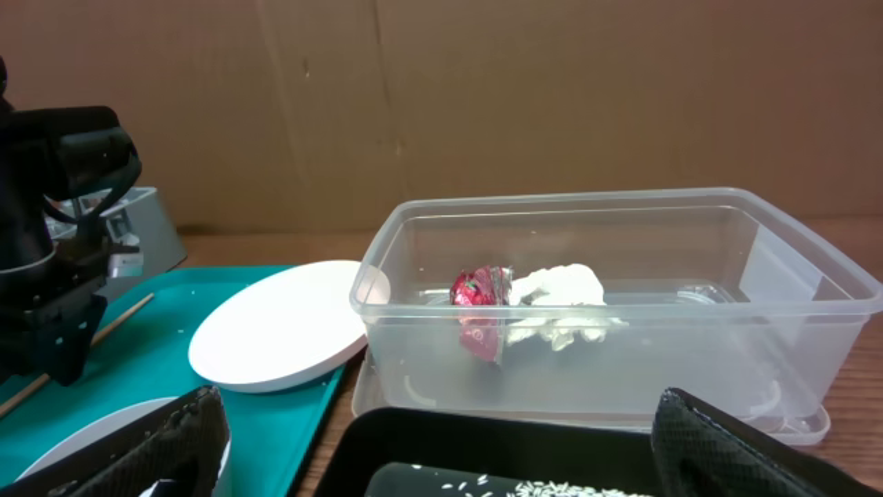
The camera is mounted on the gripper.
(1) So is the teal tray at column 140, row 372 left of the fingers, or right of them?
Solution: Left.
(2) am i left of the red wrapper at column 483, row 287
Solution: yep
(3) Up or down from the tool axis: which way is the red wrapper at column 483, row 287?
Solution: The gripper should go down.
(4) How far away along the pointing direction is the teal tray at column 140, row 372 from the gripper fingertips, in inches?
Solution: Around 9.7 in forward.
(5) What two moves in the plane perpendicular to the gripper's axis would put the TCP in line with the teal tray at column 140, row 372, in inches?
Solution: It's 10.8 in left and 7.9 in down.
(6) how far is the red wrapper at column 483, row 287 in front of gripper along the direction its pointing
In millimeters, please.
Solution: That'd be 281 mm.
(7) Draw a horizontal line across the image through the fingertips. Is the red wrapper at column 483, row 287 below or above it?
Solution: The red wrapper at column 483, row 287 appears above the fingertips in the image.
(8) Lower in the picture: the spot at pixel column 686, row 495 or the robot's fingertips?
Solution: In the picture, the spot at pixel column 686, row 495 appears lower than the robot's fingertips.
